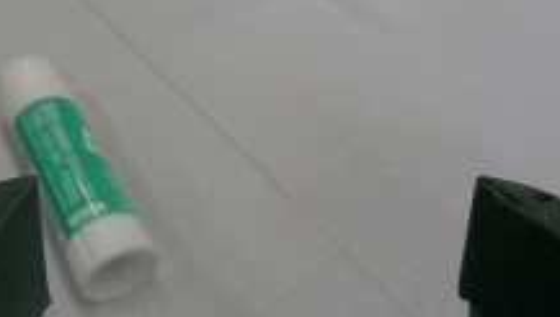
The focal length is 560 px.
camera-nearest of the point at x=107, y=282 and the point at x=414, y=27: The point at x=107, y=282
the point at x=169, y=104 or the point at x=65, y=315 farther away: The point at x=169, y=104
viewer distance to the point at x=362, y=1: 11 in
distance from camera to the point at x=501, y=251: 4 in
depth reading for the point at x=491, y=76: 9 in
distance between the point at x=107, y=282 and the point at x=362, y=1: 7 in
